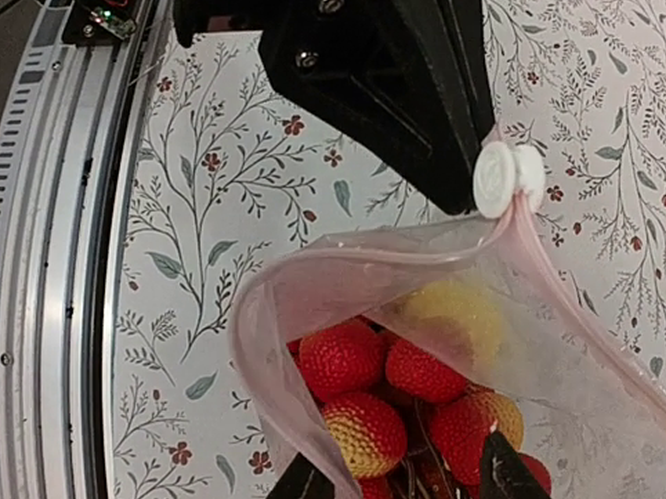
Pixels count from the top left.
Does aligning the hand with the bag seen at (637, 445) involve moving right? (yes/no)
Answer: yes
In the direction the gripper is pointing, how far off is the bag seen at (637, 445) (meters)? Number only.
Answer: 0.194
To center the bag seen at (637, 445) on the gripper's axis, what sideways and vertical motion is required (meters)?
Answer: 0.243 right / 0.298 down
